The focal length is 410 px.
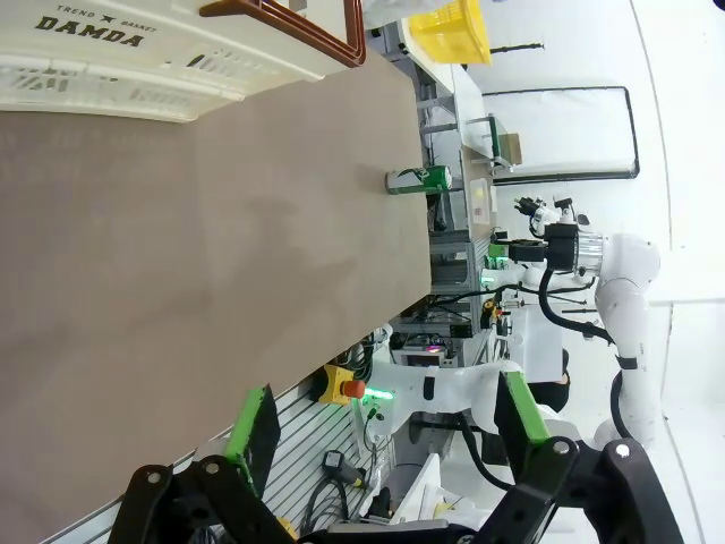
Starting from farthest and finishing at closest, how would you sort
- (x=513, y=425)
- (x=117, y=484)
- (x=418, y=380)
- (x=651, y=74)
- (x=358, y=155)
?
(x=651, y=74) → (x=418, y=380) → (x=358, y=155) → (x=117, y=484) → (x=513, y=425)

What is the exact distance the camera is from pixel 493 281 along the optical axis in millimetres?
2567

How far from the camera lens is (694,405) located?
3271mm

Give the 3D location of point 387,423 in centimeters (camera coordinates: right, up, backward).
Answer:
(5.8, -36.7, -99.9)

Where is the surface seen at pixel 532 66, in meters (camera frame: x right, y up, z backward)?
(1.733, 2.191, -3.600)

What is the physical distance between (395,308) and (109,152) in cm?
67.6

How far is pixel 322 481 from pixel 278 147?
70.8cm

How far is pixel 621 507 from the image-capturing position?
0.08 m

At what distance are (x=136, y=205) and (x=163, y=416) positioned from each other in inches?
8.00

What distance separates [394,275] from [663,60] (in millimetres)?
4319

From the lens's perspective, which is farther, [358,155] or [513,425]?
[358,155]

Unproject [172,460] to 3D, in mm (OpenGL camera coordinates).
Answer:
(-195, -184, -356)

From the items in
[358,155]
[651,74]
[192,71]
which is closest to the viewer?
[192,71]

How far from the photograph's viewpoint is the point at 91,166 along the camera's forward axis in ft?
0.94

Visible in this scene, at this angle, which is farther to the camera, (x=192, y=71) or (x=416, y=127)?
(x=416, y=127)

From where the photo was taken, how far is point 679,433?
2981mm

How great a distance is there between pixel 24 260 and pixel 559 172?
4210mm

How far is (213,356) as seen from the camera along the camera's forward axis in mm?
420

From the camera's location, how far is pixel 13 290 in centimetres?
22.5

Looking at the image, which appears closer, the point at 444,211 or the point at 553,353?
the point at 553,353

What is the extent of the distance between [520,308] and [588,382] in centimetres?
170.4

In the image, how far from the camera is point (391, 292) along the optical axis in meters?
0.87

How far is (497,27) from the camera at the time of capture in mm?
3668
